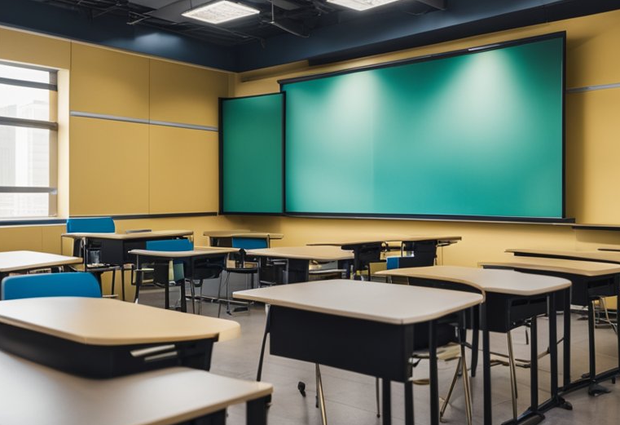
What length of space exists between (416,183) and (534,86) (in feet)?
6.08

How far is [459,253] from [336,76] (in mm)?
2977

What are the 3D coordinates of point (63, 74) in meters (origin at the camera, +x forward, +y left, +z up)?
(8.01, 3.09, 1.73)

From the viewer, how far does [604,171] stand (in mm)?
6318

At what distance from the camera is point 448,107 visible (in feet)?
24.0

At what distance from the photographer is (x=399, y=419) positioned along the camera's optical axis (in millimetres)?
3434

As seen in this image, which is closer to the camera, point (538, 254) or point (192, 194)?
point (538, 254)

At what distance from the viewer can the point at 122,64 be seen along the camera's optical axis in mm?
8562

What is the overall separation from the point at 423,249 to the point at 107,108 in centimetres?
455

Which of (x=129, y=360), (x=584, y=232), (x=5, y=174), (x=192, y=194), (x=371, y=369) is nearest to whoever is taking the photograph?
(x=129, y=360)

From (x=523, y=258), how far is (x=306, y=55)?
5.05 m

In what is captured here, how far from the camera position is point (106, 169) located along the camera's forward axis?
328 inches

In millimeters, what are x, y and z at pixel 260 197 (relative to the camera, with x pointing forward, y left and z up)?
(9420, 742, 232)

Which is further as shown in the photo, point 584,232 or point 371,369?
point 584,232

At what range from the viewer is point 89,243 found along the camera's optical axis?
7.09 metres

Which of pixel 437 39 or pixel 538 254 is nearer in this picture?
pixel 538 254

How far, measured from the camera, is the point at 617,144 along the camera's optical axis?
245 inches

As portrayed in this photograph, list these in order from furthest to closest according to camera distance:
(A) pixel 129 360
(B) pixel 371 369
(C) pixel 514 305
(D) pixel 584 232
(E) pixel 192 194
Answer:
(E) pixel 192 194 → (D) pixel 584 232 → (C) pixel 514 305 → (B) pixel 371 369 → (A) pixel 129 360

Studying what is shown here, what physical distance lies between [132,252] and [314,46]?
4.23 meters

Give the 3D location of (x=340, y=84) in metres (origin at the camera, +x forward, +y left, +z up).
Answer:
(8.48, -0.43, 1.75)

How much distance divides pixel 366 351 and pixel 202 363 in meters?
0.67

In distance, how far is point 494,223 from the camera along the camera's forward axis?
23.3ft

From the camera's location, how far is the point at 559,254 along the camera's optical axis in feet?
15.9
